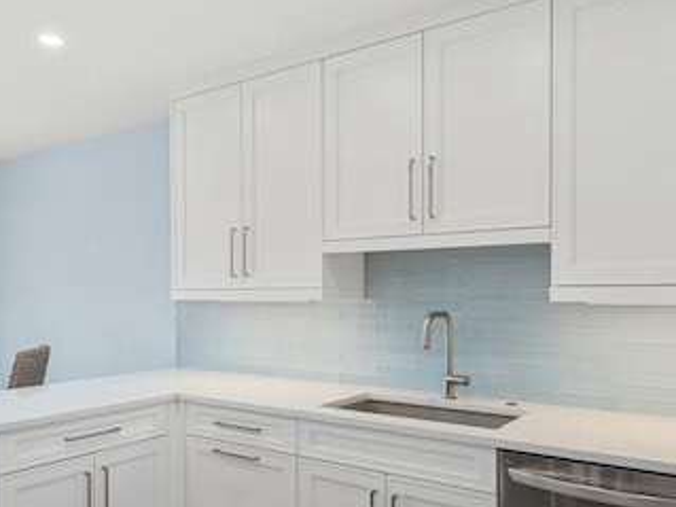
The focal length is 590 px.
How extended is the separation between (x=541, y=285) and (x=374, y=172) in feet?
2.67

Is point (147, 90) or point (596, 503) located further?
point (147, 90)

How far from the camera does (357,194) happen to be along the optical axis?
8.38 ft

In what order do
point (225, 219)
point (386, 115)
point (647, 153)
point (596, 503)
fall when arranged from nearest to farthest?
point (596, 503)
point (647, 153)
point (386, 115)
point (225, 219)

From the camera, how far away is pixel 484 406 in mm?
2396

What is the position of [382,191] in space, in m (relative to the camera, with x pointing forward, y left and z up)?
(2.49, -0.17, 0.24)

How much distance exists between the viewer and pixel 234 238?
292 centimetres

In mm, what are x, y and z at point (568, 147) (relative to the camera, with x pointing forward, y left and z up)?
(2122, -767, 344)

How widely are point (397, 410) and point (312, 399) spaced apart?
39cm

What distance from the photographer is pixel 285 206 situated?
277 cm

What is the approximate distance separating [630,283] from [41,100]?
3157mm

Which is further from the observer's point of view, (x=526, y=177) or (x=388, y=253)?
(x=388, y=253)

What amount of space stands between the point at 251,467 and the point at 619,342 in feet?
5.02

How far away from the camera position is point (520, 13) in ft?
7.40

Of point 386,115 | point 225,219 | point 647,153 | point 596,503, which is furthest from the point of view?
point 225,219

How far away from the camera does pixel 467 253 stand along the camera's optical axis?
263 cm

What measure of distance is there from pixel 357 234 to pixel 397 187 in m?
0.26

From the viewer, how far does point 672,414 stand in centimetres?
219

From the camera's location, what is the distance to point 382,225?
247 centimetres

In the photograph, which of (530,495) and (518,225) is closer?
(530,495)

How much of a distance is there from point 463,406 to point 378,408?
0.40m

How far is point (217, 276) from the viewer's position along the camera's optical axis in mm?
2972

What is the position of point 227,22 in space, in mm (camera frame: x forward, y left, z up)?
(2474, 457, 921)
